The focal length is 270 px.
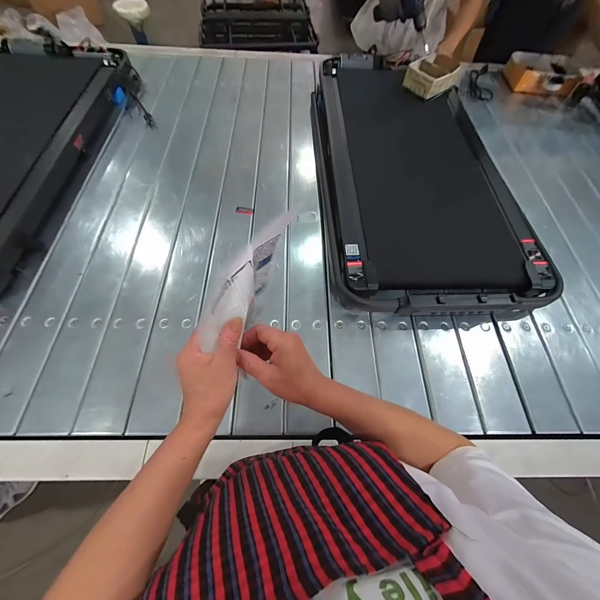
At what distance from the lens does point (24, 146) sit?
85.5cm

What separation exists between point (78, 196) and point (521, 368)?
128.3cm

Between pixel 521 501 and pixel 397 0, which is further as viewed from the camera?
pixel 397 0

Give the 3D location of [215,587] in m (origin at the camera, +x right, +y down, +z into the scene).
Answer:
(-0.052, 0.179, 0.170)

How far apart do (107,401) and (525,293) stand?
0.979 meters

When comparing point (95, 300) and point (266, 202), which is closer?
point (95, 300)

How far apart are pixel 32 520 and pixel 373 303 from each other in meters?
1.614

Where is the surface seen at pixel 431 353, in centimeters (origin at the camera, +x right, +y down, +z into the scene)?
(29.8, 12.1, 61.6)

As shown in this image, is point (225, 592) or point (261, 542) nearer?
point (225, 592)

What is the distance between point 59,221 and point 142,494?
85.4cm

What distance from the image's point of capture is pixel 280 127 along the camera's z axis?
1.016 metres

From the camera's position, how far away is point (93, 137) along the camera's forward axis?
0.916 m

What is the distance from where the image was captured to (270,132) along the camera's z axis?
100.4 centimetres

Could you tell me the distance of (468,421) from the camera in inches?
21.60

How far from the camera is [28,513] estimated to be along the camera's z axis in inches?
43.46

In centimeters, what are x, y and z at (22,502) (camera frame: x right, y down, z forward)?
(-110.4, 80.7, 108.4)

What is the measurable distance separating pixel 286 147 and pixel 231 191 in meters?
0.289

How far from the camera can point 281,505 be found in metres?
0.224

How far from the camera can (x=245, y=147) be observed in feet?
3.115

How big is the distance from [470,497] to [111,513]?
1.015ft

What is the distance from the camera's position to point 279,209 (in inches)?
32.34

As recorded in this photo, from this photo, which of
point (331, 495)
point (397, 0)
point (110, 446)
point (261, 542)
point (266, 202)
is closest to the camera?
point (261, 542)

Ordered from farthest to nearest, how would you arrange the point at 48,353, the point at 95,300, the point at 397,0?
the point at 397,0 > the point at 95,300 > the point at 48,353
